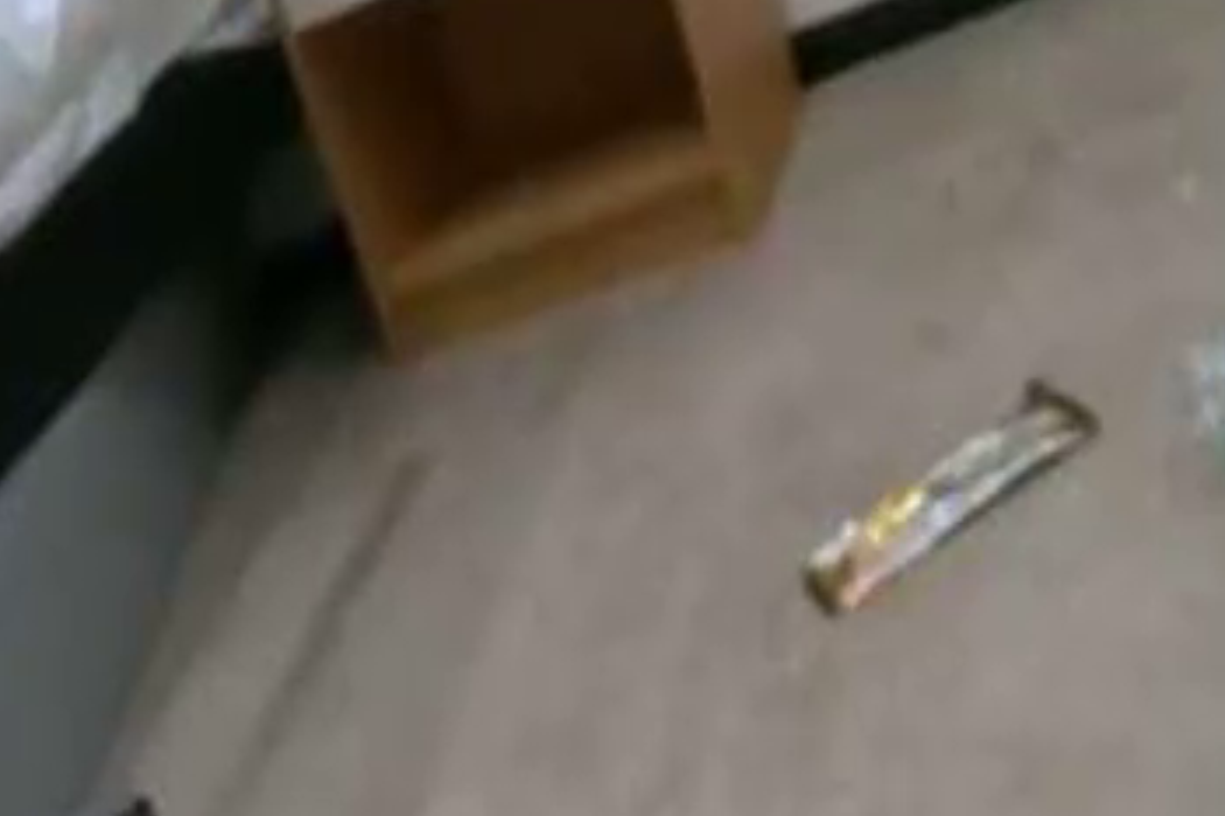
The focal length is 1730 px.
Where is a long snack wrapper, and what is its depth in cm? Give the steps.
Pixel: (915, 520)
Edges: (813, 598), (1074, 402)
Span in pixels = √((1074 - 813)² + (598 - 402)²) = 326 px
Physical span ≈ 21.1 cm
Distance from the camera = focal length · physical span / span in pixels = 1730 · 21.1 / 326 = 112.0 cm
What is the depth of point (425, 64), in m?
1.87
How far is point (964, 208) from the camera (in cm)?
148.6
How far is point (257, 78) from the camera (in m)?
1.79
